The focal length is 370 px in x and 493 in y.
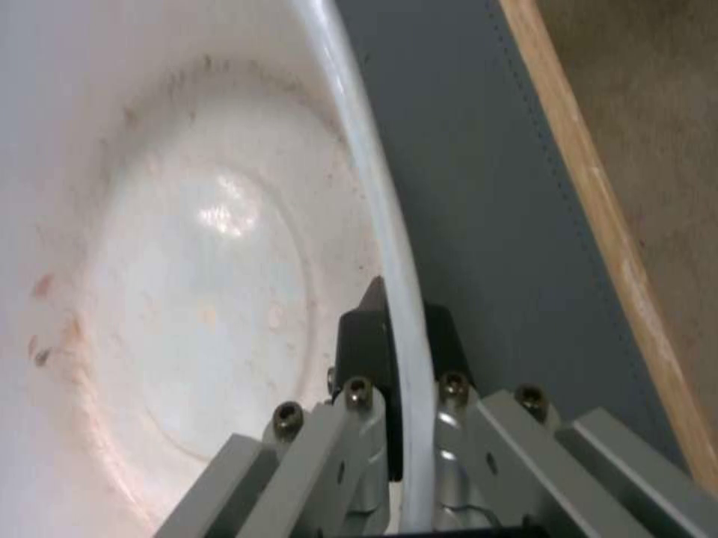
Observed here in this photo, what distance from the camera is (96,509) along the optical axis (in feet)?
0.634

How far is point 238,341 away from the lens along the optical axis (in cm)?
19.2

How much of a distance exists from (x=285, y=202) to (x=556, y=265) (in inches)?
4.95

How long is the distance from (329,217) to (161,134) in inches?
3.62

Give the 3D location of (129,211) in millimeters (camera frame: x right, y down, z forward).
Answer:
(-122, -25, 193)

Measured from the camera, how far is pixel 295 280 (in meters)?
0.185

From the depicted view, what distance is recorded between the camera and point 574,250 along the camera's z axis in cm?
15.6

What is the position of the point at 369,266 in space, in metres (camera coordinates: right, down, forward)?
(0.005, -0.002, 0.172)

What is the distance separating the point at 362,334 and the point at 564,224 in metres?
0.101

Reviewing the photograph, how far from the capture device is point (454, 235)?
0.559ft

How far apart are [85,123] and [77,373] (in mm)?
101

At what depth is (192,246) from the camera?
191 mm

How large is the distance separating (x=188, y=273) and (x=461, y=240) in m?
0.140

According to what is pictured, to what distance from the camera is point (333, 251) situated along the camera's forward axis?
179mm

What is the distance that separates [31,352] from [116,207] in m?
0.070

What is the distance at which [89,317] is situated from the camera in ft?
0.654

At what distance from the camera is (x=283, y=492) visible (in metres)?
0.068

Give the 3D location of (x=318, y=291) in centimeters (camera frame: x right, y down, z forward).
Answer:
(-2.0, 0.7, 18.3)
